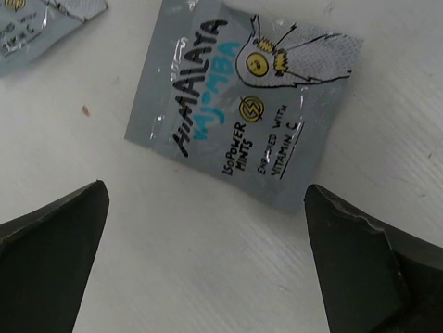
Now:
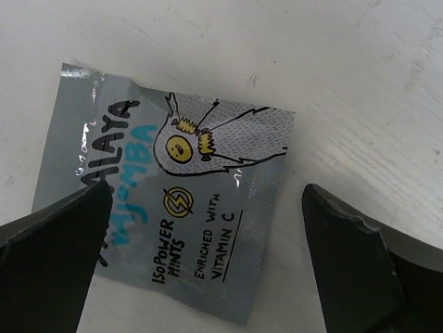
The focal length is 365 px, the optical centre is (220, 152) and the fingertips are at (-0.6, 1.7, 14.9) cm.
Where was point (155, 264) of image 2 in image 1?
[226, 158]
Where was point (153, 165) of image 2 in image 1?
[234, 76]
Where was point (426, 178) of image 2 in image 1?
out of view
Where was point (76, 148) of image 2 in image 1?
[171, 58]
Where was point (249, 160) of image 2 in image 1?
[316, 79]
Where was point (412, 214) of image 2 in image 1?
out of view
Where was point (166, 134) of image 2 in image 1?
[247, 51]
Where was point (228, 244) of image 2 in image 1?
[288, 148]
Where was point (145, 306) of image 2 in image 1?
[214, 192]
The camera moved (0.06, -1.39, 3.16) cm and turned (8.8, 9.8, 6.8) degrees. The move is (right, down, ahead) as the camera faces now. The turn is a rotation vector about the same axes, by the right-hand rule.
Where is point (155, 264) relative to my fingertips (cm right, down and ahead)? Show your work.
Same point in image 1: (226, 158)
Lens distortion: small
Without the rotation = (226, 158) rotated by (-8.8, -9.8, -6.8) degrees = (167, 218)
Disparity in y = 218 - 264 = -46 px
Pixels from centre = 218 - 152 = 66 px
Depth = (focal length · move down - pixels from centre · move ahead) / disparity = (365 · (-1.39) - 66 · 3.16) / (-46) = (-507.35 - 208.56) / (-46) = -715.91 / (-46) = 15.6 cm
Right of the camera = (x - centre x) · depth / focal length = (155 - 220) · 15.6 / 365 = -2.8 cm
Down from the camera = (y - centre y) · depth / focal length = (264 - 152) · 15.6 / 365 = 4.8 cm
Offset = (right, down, depth) - fingertips = (-2.8, 4.8, 15.6) - (-0.6, 1.7, 14.9) = (-2.2, 3.1, 0.7) cm
If I closed now, would that point be between the fingertips? no
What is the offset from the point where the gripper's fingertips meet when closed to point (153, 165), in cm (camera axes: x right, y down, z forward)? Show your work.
Same point in image 1: (234, 76)
Lens distortion: small
Without the rotation = (234, 76) rotated by (-8.8, -9.8, -6.8) degrees = (166, 135)
Disparity in y = 135 - 165 = -30 px
Pixels from centre = 135 - 152 = -17 px
Depth = (focal length · move down - pixels from centre · move ahead) / disparity = (365 · (-1.39) - (-17) · 3.16) / (-30) = (-507.35 - (-53.72)) / (-30) = -453.63 / (-30) = 15.1 cm
Right of the camera = (x - centre x) · depth / focal length = (153 - 220) · 15.1 / 365 = -2.8 cm
Down from the camera = (y - centre y) · depth / focal length = (165 - 152) · 15.1 / 365 = 0.5 cm
Offset = (right, down, depth) - fingertips = (-2.8, 0.5, 15.1) - (-0.6, 1.7, 14.9) = (-2.2, -1.2, 0.2) cm
If I closed now, would that point be between the fingertips? maybe
